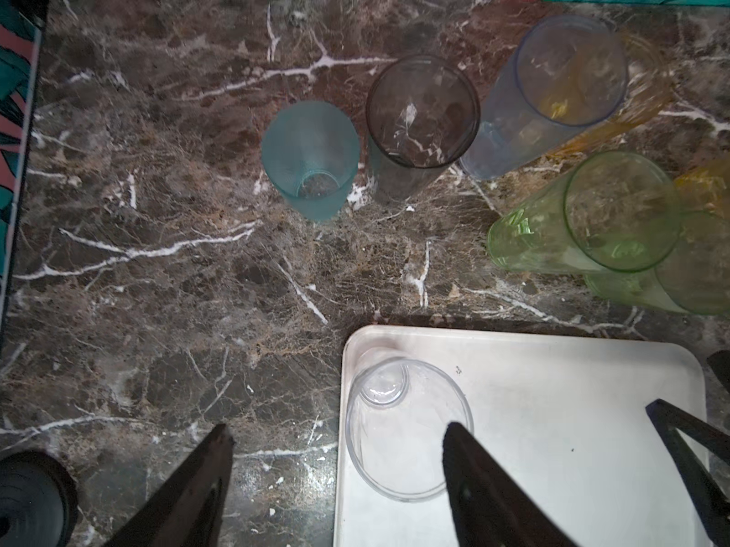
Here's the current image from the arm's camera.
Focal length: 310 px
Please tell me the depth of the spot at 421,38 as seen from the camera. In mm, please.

The camera is 381 mm from the spot at 421,38.

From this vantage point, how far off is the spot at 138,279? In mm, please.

329 mm, roughly.

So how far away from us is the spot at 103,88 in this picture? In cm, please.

34.0 cm from the camera.

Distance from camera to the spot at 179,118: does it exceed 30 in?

Nope.

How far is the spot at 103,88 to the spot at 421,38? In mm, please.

About 396 mm.

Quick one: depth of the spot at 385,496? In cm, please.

I'd estimate 33.3 cm.

